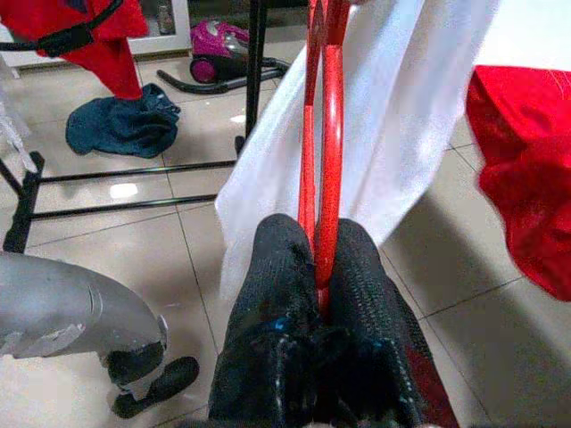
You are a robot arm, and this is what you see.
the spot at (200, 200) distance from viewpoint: 1079 millimeters
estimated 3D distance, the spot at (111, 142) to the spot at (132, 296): 892 millimeters
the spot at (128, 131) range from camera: 1199 millimeters
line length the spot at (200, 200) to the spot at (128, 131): 376 millimeters
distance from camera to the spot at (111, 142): 1195 millimeters
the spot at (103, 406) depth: 748 millimeters
